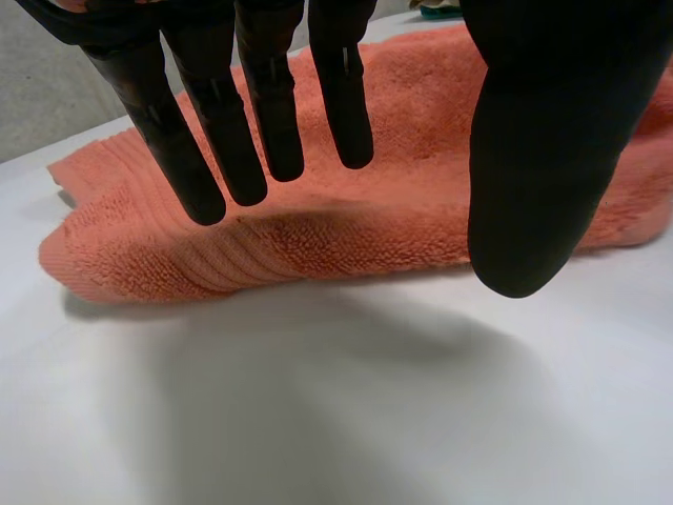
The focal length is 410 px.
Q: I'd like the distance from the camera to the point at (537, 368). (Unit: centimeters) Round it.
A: 19 cm or so.
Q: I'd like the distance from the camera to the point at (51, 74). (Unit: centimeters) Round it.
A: 58 cm or so.
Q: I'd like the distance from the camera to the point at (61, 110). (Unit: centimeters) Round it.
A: 60 cm or so.
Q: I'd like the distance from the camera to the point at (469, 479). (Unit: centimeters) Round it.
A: 15 cm or so.
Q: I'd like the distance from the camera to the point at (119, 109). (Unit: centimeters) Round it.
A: 65 cm or so.
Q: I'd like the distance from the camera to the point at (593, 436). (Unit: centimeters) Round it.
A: 16 cm or so.
